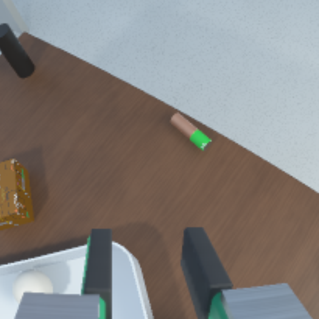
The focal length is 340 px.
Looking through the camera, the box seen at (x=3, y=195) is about 32.4 centimetres away.
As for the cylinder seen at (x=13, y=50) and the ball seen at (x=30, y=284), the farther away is the cylinder.
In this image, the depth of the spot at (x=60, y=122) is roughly 39.9 centimetres.
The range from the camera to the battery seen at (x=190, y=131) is 35.6 centimetres.
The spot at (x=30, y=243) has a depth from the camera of 33.7 centimetres.
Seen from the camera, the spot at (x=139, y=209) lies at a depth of 34.1 centimetres.
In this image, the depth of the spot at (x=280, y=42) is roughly 118.1 centimetres.
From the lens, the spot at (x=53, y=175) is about 36.9 centimetres away.
